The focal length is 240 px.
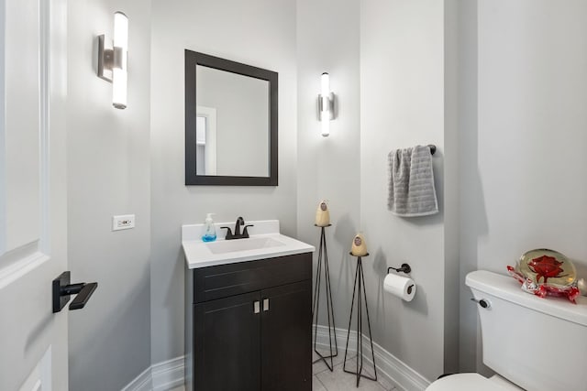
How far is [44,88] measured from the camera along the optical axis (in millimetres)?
493

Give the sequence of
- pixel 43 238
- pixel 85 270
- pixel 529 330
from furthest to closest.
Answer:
pixel 85 270 > pixel 529 330 > pixel 43 238

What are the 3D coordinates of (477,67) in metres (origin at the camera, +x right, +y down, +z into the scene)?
(0.95, -0.66, 1.25)

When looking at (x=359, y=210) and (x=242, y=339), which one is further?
(x=359, y=210)

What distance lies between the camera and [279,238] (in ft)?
5.76

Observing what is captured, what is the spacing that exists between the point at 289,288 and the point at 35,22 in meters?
1.33

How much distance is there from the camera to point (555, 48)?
1.00 meters

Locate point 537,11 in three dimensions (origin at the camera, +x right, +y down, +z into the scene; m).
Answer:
(1.05, -0.79, 1.04)

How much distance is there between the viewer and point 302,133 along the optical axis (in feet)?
6.53

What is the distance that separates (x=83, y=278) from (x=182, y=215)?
60 cm

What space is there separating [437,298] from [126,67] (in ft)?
6.67

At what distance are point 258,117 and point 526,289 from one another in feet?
5.83

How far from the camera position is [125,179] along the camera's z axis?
4.42 ft

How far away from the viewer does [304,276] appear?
1.42 meters

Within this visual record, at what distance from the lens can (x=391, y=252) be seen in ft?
5.12

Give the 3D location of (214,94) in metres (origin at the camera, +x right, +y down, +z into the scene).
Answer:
(-0.56, -0.71, 1.71)

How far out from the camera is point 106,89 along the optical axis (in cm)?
123

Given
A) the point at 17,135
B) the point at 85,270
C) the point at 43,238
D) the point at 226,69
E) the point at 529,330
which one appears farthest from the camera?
the point at 226,69

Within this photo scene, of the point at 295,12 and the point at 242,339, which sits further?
the point at 295,12

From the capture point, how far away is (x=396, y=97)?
1.50 meters

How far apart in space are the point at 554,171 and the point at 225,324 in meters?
1.61

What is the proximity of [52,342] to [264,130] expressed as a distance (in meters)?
1.61

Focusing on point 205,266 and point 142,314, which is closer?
point 205,266
